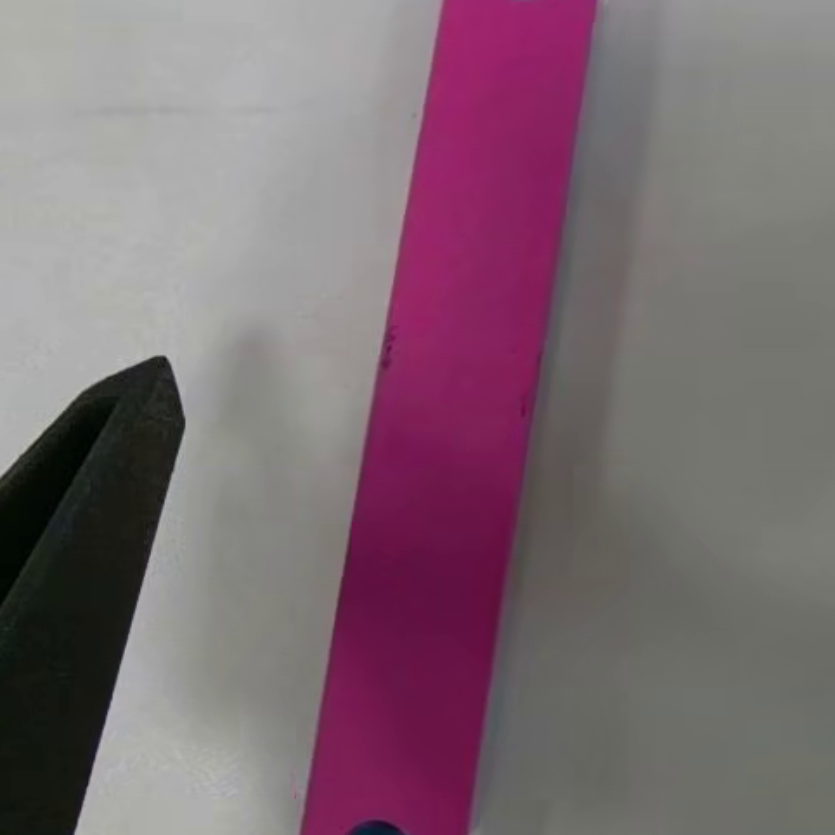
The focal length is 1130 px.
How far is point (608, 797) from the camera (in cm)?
14.5
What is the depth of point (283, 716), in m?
0.149
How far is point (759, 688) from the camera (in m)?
0.146
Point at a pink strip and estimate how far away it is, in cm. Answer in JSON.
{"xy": [491, 170], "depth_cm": 14.1}
